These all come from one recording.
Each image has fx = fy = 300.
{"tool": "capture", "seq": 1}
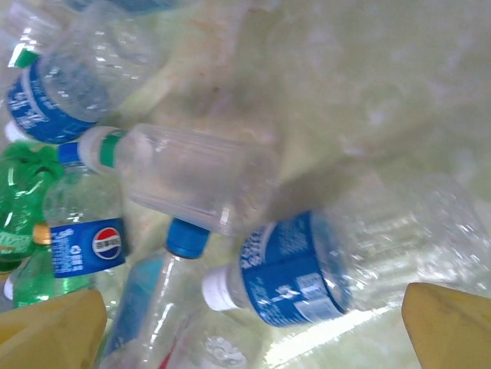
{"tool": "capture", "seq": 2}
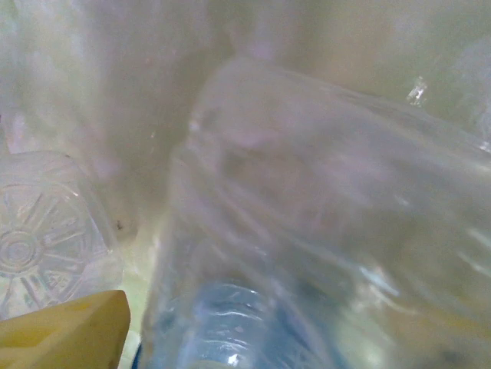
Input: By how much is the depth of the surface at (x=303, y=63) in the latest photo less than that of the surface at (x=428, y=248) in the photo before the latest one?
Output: 10.6 cm
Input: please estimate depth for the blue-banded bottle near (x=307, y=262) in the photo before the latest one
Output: 15.5 cm
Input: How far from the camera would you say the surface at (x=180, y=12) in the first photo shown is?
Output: 24.1 cm
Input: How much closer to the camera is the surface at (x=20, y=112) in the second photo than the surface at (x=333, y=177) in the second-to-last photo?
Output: 8.4 cm
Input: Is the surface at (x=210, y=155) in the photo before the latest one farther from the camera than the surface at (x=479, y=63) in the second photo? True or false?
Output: true
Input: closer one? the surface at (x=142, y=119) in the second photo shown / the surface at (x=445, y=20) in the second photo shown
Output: the surface at (x=445, y=20) in the second photo shown
